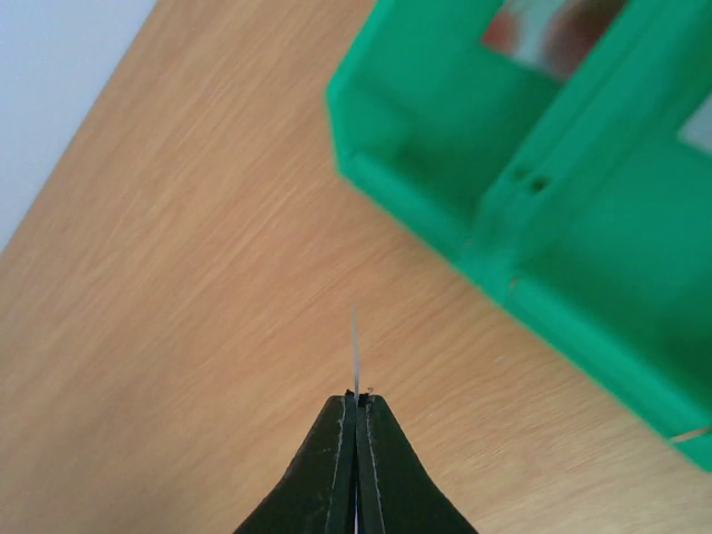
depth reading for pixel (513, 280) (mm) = 206
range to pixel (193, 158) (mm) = 422
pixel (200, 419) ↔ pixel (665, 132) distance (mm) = 398
